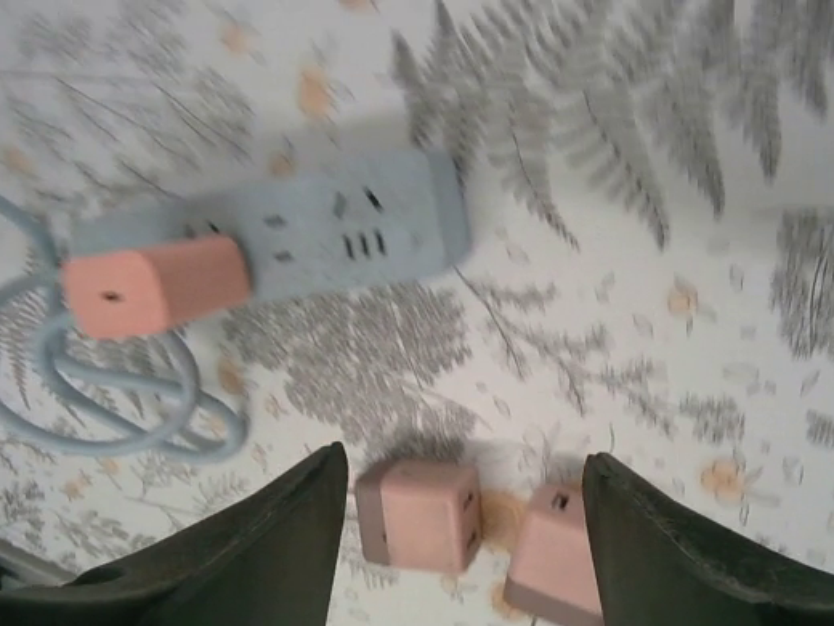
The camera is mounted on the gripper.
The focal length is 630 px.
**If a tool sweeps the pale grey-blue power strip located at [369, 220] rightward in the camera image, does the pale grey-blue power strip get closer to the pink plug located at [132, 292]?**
no

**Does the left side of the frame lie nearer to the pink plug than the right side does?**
yes

